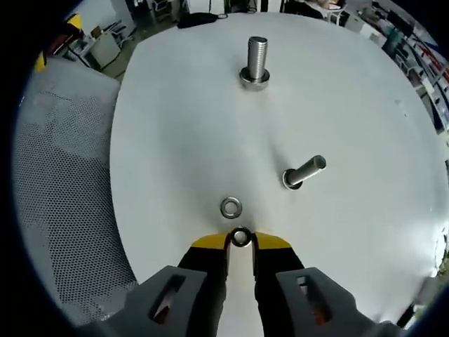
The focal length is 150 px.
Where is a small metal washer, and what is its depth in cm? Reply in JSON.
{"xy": [229, 200], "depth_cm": 12.7}
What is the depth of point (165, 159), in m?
0.140
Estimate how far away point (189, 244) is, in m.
0.118
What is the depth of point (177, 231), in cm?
12.2
